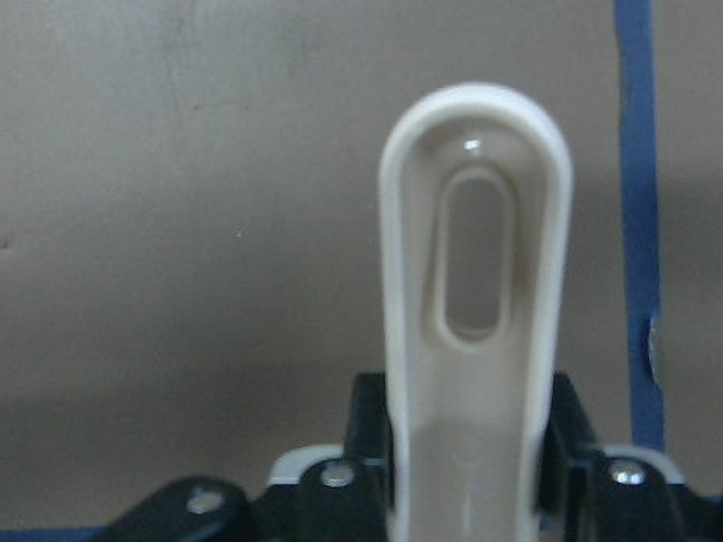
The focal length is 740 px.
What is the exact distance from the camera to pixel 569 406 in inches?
5.33

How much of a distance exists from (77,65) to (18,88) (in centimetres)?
2.0

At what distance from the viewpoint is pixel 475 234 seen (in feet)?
0.69

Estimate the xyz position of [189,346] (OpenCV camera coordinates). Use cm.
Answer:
(-5.4, 2.4, 23.8)

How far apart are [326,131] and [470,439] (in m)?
0.10

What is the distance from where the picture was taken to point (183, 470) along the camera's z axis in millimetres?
249

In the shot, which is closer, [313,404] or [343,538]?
[343,538]

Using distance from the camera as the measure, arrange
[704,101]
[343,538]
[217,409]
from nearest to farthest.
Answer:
[343,538] < [704,101] < [217,409]

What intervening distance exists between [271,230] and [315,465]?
0.12 meters

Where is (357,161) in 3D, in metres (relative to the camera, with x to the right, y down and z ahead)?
(-0.001, -0.032, 0.216)

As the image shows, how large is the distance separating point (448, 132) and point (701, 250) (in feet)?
0.37

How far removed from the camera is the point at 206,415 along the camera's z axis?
24.3 centimetres

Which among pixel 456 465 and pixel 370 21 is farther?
pixel 370 21

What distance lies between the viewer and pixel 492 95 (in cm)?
13.3

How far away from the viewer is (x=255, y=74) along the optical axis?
0.701ft

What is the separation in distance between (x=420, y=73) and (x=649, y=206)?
0.08m

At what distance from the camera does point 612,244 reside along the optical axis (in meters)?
0.21

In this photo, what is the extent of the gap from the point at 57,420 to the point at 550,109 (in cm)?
18.7

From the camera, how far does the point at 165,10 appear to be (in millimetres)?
213

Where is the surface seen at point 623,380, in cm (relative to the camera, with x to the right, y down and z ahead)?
(8.0, 3.4, 22.0)

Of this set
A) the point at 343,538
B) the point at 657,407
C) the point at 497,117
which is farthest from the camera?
the point at 657,407

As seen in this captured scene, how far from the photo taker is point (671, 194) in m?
0.20

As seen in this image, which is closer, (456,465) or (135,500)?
(456,465)
